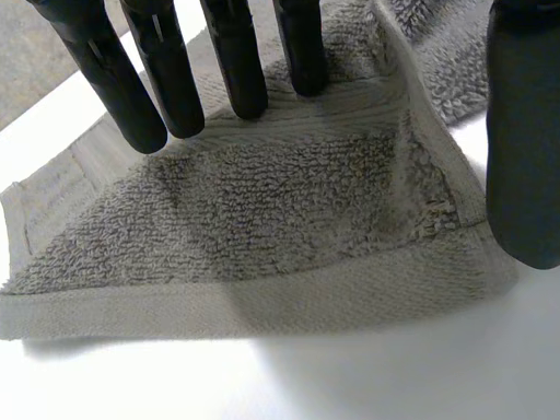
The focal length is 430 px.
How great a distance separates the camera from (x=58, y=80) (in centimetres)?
62.9

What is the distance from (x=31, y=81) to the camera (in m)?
0.618

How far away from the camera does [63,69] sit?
62.7 cm

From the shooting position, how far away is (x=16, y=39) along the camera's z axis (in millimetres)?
589
